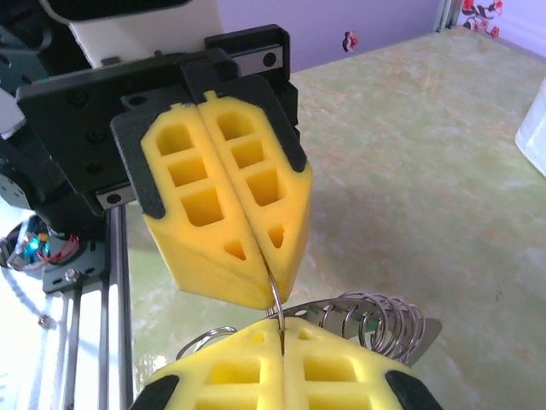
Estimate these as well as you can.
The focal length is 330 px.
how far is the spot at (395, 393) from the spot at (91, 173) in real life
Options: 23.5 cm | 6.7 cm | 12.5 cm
12.5 cm
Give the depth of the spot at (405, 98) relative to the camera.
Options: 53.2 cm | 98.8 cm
53.2 cm
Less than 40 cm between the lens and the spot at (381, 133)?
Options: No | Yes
No
